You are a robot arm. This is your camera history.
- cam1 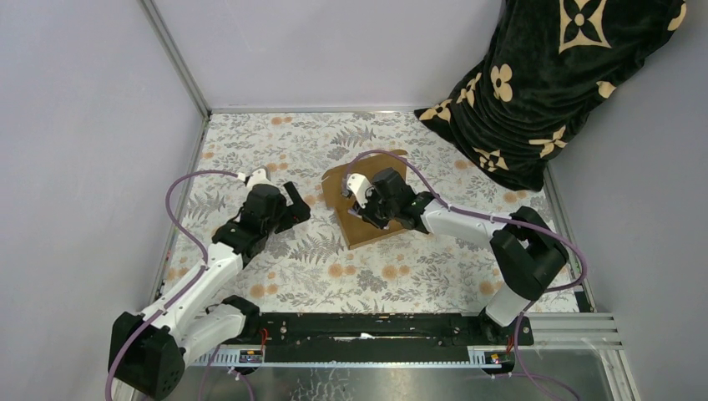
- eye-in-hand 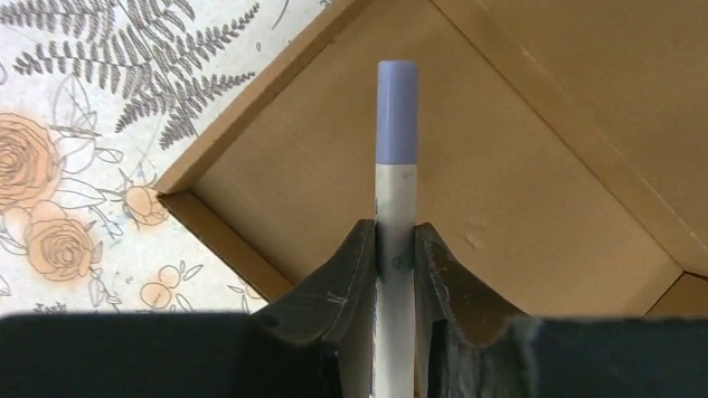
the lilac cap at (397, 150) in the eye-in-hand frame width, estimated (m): 0.012
